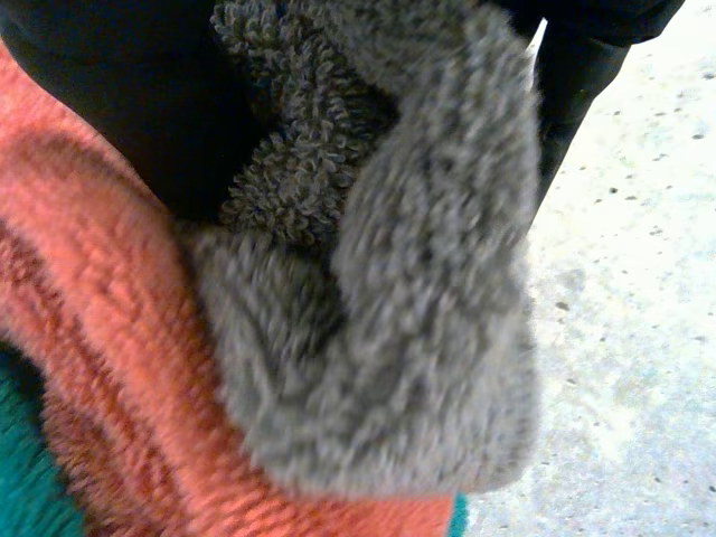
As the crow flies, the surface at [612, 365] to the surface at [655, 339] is 5.2 cm.
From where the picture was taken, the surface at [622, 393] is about 46.1 cm away.
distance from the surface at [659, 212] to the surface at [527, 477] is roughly 32.2 cm
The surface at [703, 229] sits 47.0 cm from the camera.
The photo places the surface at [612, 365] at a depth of 46.6 cm.
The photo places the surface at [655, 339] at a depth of 46.3 cm.
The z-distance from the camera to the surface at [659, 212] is 48.0 cm.
